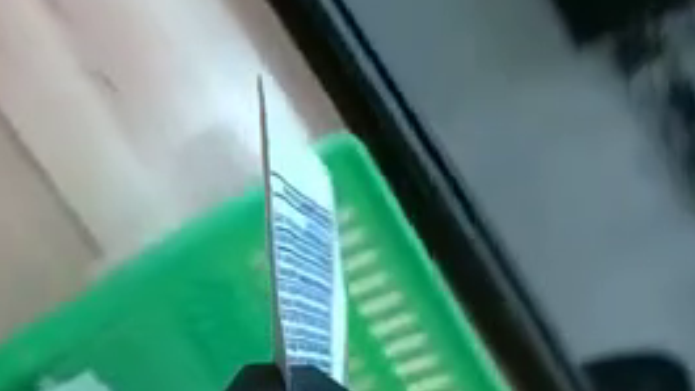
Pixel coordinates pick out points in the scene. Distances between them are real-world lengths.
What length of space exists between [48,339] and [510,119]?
6.855ft

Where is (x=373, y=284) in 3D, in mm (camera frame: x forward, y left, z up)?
(251, -7, -26)

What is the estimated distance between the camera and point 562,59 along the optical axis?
248.2 cm

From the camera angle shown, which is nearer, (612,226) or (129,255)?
(129,255)

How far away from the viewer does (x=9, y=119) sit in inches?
9.05

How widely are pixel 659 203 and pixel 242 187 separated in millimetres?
2459

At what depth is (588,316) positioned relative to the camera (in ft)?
6.963

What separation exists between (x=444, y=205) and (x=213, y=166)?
9.5cm

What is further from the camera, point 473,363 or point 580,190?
point 580,190

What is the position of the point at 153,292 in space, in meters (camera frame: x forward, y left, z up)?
(0.179, 0.042, -0.021)

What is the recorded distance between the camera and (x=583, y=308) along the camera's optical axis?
83.57 inches

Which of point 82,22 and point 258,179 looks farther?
point 258,179

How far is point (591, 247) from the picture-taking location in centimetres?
223.9

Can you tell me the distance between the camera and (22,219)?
0.222 meters

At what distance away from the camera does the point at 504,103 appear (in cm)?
220.7

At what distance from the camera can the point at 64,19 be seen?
25.7 centimetres

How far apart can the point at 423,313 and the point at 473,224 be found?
0.096 meters

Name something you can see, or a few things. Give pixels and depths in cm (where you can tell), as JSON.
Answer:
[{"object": "striped packet", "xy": [300, 271]}, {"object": "green bin", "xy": [169, 334], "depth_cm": 24.0}]
